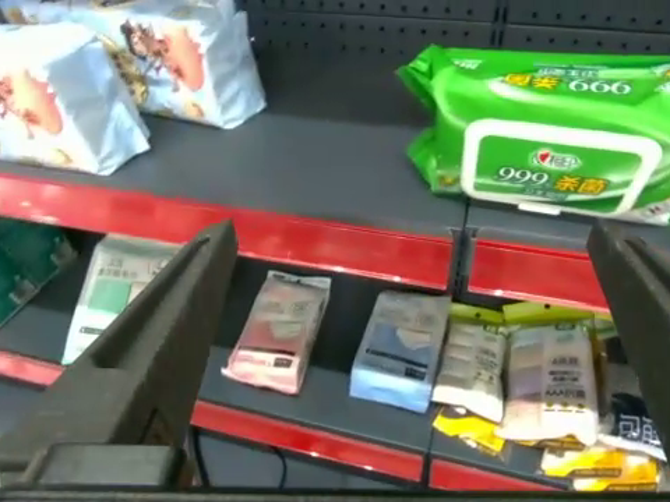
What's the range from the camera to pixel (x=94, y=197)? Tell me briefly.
Depth: 42.6 cm.
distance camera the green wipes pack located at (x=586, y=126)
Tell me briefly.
It's roughly 26.5 cm from the lens.
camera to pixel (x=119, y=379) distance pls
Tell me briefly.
I'd estimate 8.2 cm.
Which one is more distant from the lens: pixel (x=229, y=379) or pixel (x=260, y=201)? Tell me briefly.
Pixel (x=229, y=379), by depth.
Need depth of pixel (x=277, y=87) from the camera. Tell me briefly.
Pixel (x=277, y=87) sits about 52.0 cm away.
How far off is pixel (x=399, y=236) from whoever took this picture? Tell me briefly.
Roughly 34.1 cm.
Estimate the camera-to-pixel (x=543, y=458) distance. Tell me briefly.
Looks like 58.5 cm.
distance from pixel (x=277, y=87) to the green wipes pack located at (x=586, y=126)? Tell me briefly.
35.0 cm
